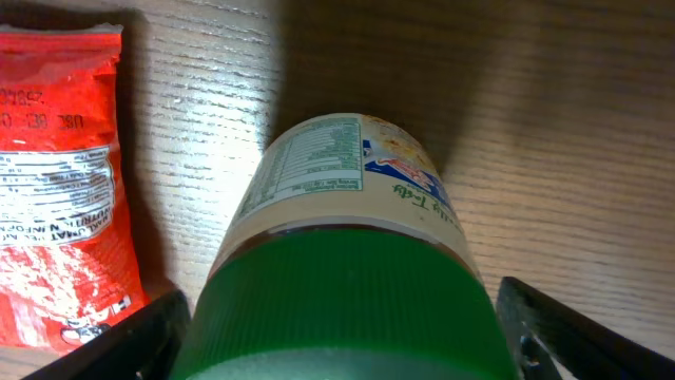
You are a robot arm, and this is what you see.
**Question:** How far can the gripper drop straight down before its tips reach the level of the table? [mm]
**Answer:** Approx. 49 millimeters.

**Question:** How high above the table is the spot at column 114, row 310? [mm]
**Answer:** Approx. 29 millimeters.

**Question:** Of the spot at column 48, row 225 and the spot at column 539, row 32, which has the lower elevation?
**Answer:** The spot at column 539, row 32.

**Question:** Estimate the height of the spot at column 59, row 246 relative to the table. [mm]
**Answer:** Approx. 33 millimeters.

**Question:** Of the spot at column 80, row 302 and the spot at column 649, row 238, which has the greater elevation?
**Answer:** The spot at column 80, row 302.

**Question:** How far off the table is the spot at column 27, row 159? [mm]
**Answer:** Approx. 30 millimeters.

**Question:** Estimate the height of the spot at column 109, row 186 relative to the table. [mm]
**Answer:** Approx. 19 millimeters.

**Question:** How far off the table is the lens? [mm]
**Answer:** Approx. 110 millimeters.

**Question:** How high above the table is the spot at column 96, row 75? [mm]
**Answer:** Approx. 16 millimeters.

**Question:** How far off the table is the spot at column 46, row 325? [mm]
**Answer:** Approx. 35 millimeters.

